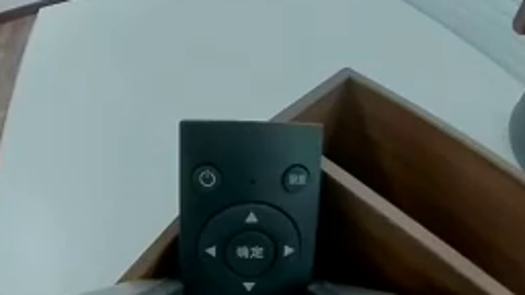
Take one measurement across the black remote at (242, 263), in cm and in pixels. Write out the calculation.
True size ≈ 4.5 cm
Edges: (180, 263), (311, 265)
Apparent size = √((311 - 180)² + (265 - 263)²) = 131 px
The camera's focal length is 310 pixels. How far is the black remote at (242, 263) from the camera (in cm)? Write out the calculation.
Depth = focal length · true size / apparent size = 310 · 4.5 / 131 = 10.6 cm
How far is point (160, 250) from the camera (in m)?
0.112
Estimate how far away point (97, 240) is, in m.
0.196
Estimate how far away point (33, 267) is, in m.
0.178
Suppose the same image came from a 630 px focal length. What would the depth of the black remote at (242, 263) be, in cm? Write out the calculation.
Depth = focal length · true size / apparent size = 630 · 4.5 / 131 = 21.6 cm
